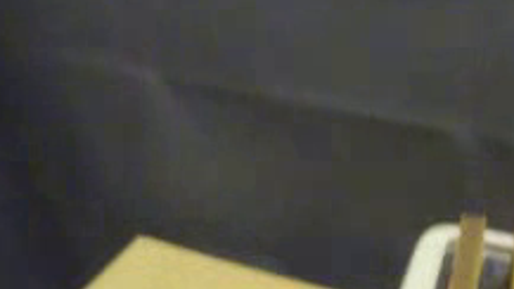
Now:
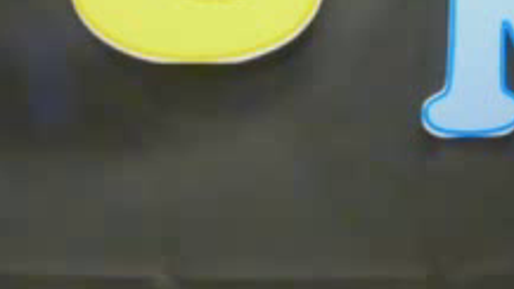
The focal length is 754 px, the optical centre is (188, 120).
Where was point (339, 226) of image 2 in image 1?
out of view
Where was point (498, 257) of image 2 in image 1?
out of view
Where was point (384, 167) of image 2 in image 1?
out of view
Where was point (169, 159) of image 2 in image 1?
[511, 6]
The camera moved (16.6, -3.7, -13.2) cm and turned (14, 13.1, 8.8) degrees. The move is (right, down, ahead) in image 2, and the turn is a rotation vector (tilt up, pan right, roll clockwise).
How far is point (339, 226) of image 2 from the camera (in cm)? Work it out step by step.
In image 1: out of view, so can't triangulate
Depth by eye ≈ 87.8 cm
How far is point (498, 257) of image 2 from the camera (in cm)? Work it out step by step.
In image 1: out of view, so can't triangulate
Depth by eye ≈ 84.6 cm
